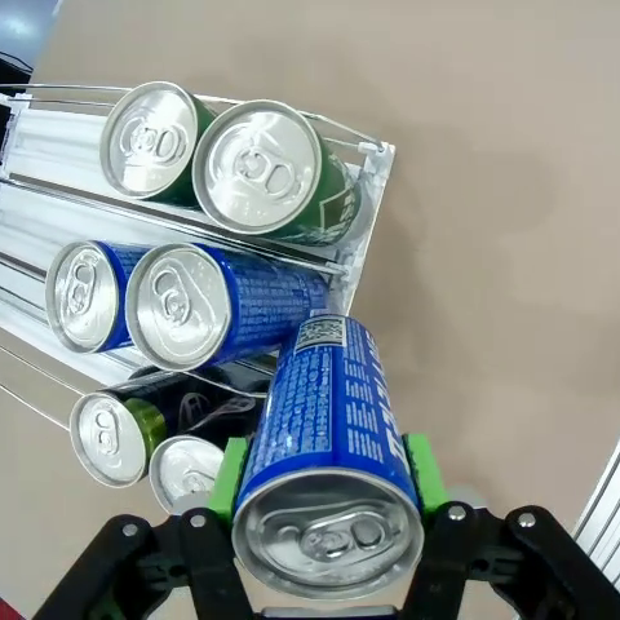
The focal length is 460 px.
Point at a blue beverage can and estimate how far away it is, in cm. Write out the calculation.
Position in the image: (326, 428)
Opposite edges: (248, 455), (406, 455)
Size in the image = 406 - 248 = 158 px
Actual size ~ 4.2 cm
Distance = focal length * actual size / size in the image = 460 * 4.2 / 158 = 12.2 cm
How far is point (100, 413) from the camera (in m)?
0.216
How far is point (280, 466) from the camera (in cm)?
10.4
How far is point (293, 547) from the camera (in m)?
0.106
